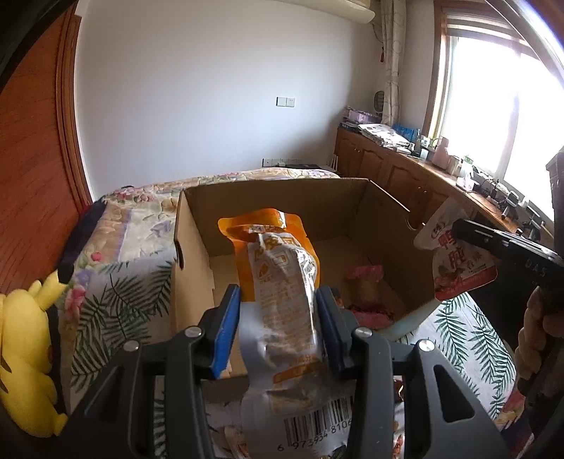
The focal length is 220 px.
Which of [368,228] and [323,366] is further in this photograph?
[368,228]

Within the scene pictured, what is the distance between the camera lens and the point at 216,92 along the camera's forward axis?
1452mm

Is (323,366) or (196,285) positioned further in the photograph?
(196,285)

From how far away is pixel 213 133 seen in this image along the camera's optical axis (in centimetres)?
167.5

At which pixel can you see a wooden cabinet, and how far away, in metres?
(395, 169), 1.409 metres

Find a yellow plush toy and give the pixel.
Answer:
(24, 343)

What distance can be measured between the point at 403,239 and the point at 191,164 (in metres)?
1.904

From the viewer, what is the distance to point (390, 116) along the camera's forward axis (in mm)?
1554

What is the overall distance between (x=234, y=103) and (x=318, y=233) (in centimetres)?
168.4

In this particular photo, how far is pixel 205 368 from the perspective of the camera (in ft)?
0.204

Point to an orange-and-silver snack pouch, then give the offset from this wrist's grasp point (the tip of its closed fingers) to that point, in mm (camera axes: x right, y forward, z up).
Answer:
(282,282), offset (1, -21, 10)

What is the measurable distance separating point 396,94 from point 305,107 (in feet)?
2.865

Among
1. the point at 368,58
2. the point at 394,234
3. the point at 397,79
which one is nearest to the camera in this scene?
the point at 394,234

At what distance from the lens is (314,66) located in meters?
1.517

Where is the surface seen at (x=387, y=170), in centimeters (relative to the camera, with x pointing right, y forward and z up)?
(83.6, 149.0, 50.3)

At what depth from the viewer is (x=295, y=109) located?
175.1cm

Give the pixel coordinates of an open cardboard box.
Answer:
(197, 247)

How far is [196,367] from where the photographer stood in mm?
62

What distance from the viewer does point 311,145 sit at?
203.5 cm

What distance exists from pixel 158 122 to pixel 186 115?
0.843 ft

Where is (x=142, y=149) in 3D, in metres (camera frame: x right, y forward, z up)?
(-1.211, 1.512, 0.745)
